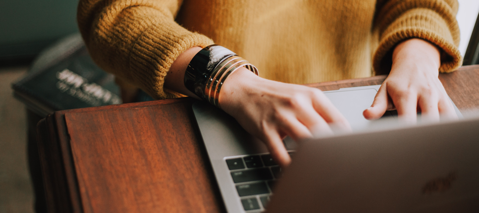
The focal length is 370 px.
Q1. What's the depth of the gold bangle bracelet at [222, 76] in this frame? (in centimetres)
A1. 41.5

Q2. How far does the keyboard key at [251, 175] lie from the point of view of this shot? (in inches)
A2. 13.6

